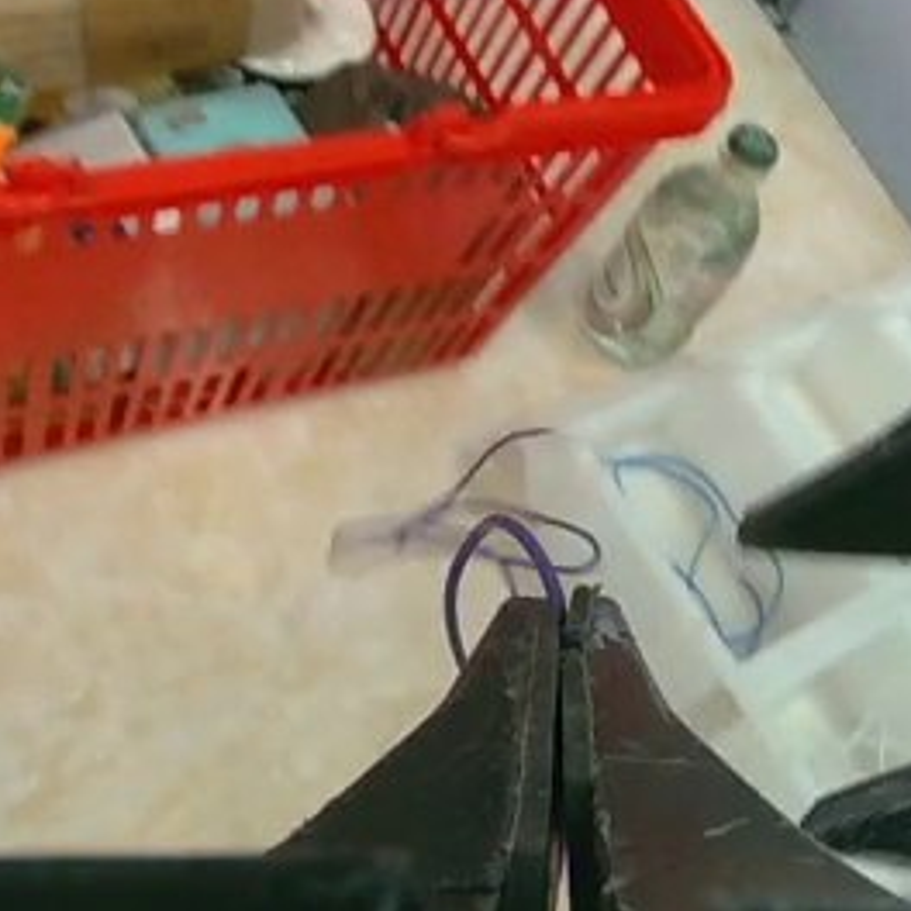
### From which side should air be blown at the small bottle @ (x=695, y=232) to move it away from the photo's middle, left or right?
Left

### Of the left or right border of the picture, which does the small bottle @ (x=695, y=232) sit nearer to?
Right

